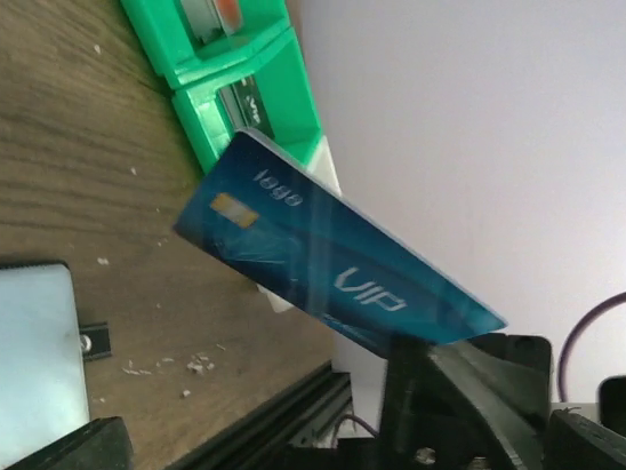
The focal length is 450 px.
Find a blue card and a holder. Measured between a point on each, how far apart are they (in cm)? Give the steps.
Blue card: at (330, 257), depth ≈ 11.7 cm
Holder: at (16, 366), depth ≈ 22.0 cm
Difference across the image ≈ 16.5 cm
Depth difference = 22.0 - 11.7 = 10.3 cm
Total distance = √(difference across the image² + depth difference²) = √(16.5² + 10.3²) = 19.5 cm
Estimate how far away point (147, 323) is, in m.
0.33
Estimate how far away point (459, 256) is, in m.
0.74
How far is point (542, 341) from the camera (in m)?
0.20
